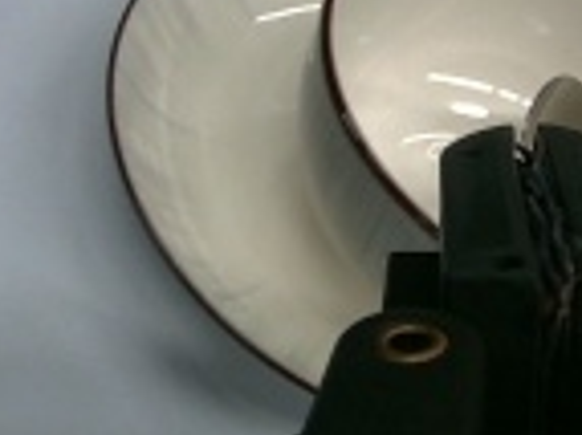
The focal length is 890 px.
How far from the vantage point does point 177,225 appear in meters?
0.21

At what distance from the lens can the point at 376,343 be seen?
7.4 centimetres

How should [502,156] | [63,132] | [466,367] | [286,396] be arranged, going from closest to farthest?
[466,367] < [502,156] < [286,396] < [63,132]

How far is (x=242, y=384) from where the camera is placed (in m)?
0.21

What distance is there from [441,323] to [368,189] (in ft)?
0.31

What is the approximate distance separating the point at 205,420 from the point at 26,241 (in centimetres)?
6.1

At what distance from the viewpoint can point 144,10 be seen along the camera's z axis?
0.24 meters

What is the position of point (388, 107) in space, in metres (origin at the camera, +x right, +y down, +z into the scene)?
(0.024, -0.026, 0.210)

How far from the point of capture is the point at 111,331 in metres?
0.21

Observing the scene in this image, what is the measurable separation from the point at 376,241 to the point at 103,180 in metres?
0.09

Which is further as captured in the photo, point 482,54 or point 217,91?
point 217,91

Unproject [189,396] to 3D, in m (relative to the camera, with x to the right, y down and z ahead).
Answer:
(-0.022, 0.040, 0.208)

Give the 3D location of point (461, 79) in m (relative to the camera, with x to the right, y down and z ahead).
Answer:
(0.044, -0.036, 0.223)

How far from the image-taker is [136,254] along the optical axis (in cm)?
22.7

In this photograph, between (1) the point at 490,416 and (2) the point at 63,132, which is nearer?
(1) the point at 490,416

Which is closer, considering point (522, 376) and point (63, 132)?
point (522, 376)

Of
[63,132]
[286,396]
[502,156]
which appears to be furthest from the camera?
[63,132]

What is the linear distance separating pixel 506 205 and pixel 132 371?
13.5cm

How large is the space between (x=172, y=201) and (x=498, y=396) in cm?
14.6

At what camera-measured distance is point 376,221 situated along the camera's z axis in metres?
0.17

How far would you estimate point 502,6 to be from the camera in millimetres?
225

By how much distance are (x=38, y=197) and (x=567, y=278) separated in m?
0.17

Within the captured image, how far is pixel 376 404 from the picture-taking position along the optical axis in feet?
0.22
